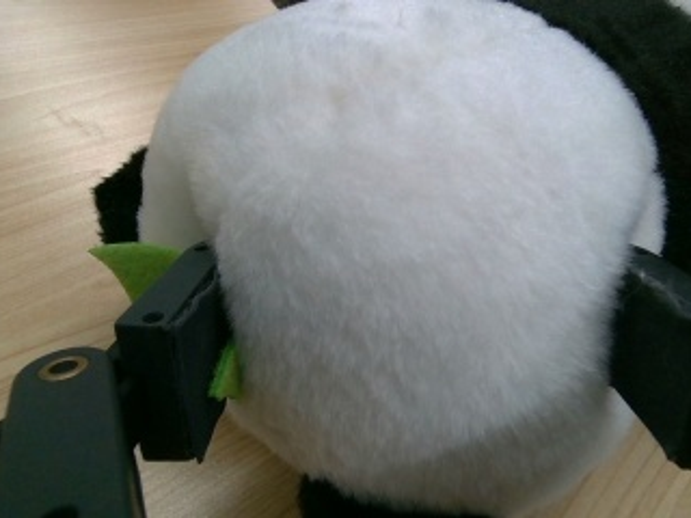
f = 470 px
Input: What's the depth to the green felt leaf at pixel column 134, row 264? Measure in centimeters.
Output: 10.0
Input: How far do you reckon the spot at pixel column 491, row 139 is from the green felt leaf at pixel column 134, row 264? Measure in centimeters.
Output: 7.7
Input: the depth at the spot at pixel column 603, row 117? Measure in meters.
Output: 0.091
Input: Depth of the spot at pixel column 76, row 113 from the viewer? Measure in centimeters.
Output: 22.7
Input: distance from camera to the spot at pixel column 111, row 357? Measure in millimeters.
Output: 73
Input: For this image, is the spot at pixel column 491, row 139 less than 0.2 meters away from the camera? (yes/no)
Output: Yes.
